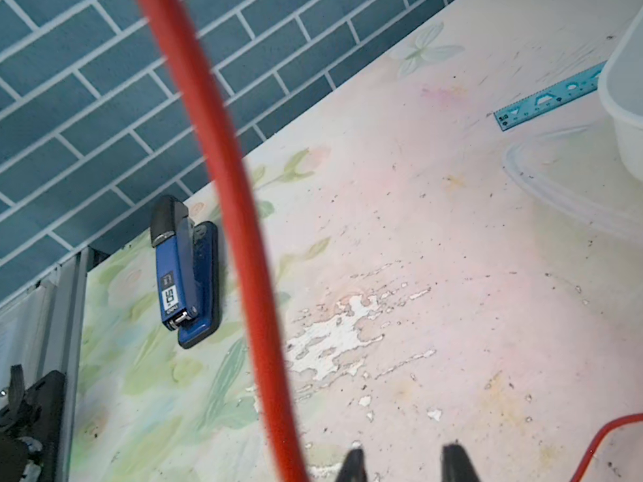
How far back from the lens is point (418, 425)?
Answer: 25.5 cm
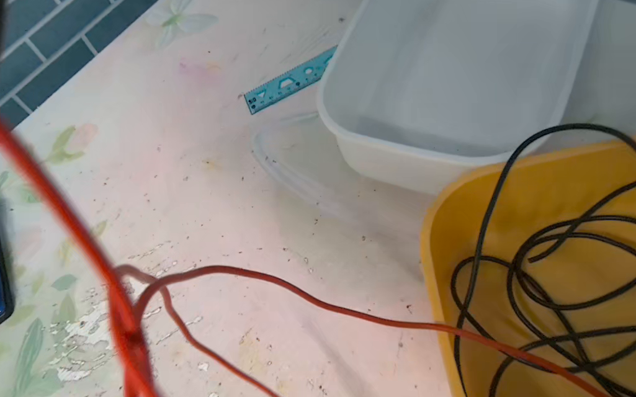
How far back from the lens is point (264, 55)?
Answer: 47.5 cm
